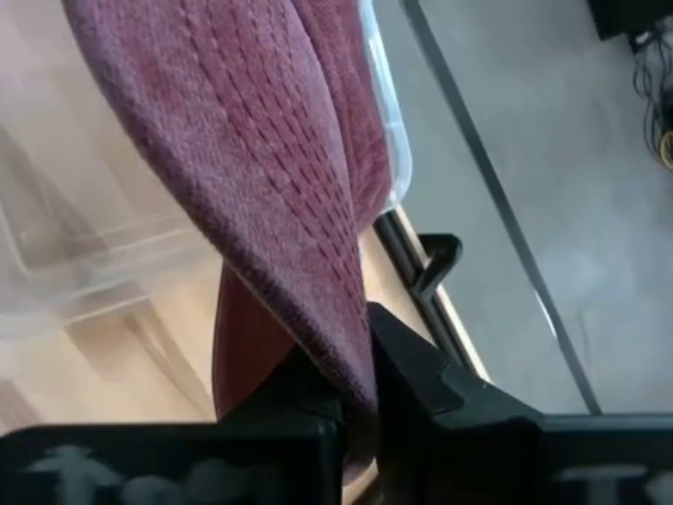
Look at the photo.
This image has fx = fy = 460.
Input: If you stretched a string from the maroon fabric cap at pixel 262,183 straight to point 414,390, how long would it be?
Output: Approx. 0.039 m
Input: If you stretched a string from point 561,62 straight to point 417,289, how long would it be?
Output: Approx. 2.094 m
Input: If you stretched a string from point 665,77 straight to point 345,265, how long would it be?
Output: Approx. 3.201 m
